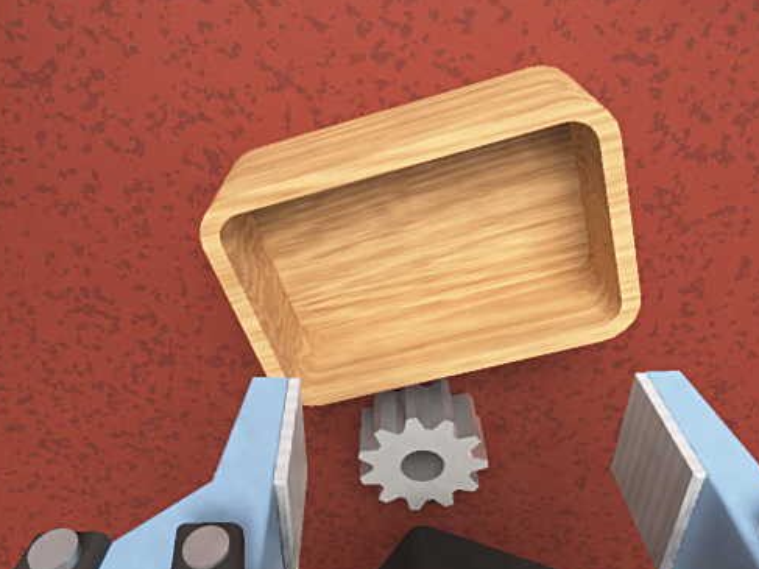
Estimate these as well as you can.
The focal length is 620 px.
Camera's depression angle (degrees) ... 58
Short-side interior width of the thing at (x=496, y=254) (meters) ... 0.048
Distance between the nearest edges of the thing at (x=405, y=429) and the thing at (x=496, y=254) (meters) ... 0.020
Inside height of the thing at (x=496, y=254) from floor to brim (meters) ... 0.024
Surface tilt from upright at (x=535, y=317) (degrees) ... 0
